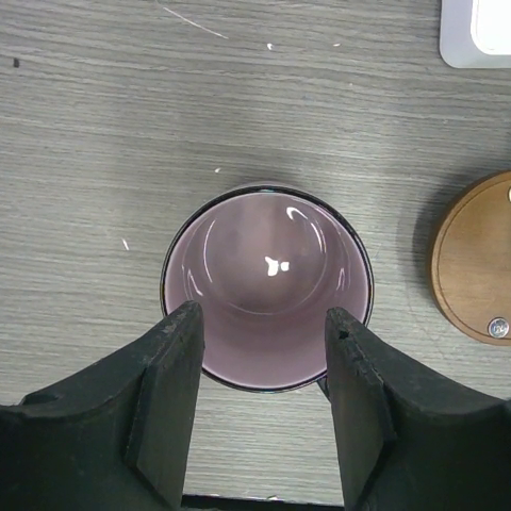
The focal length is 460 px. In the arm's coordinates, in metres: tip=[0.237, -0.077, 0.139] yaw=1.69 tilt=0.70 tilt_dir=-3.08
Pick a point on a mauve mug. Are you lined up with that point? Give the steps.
Mauve mug: pixel (268, 263)
Going straight down, the gripper lands at: (255, 257)
Offset right in the picture ≈ 0.007 m
Offset up in the picture ≈ -0.003 m
Picture right, in the arm's axes = (cos(yaw), sin(yaw)) = (cos(1.69), sin(1.69)) = (-0.119, 0.993)
Picture up, in the arm's axes = (-sin(yaw), cos(yaw)) = (-0.993, -0.119)
Move = offset right · picture right + offset up · picture up = 0.007 · (-0.119, 0.993) + (-0.003) · (-0.993, -0.119) = (0.002, 0.007) m
Target = tip + move = (0.237, -0.077) + (0.002, 0.007) = (0.239, -0.070) m
Distance to move = √(0.002² + 0.007²) = 0.007 m
Lined up (within 0.02 m)? 0.007 < 0.02, so yes
